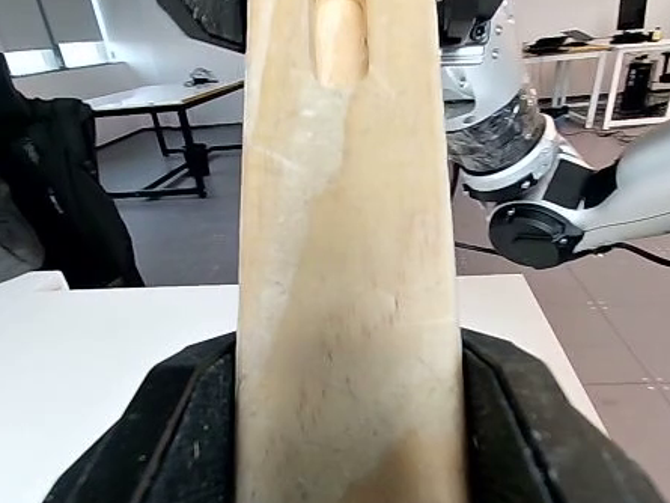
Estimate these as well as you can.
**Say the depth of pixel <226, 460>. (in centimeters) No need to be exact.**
7 cm

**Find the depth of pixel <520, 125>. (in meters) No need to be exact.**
0.32 m

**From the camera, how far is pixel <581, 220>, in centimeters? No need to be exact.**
35 cm

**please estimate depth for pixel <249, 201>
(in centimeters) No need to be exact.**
8 cm

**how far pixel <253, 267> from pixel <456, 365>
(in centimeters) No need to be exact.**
4 cm

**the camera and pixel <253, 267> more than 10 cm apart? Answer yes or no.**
no

